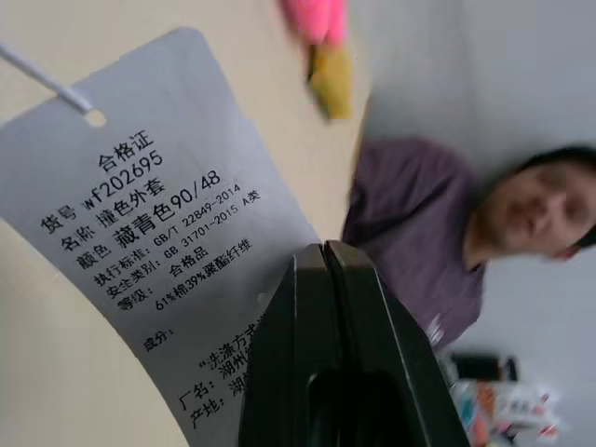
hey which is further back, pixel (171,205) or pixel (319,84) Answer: pixel (319,84)
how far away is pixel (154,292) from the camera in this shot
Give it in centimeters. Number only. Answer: 8.8
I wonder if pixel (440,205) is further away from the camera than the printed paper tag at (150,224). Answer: yes
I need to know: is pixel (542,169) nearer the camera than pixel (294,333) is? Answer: no
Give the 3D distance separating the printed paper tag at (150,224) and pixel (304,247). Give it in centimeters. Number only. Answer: 3.9
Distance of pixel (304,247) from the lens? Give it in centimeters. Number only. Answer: 9.7
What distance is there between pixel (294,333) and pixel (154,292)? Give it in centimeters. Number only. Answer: 4.2
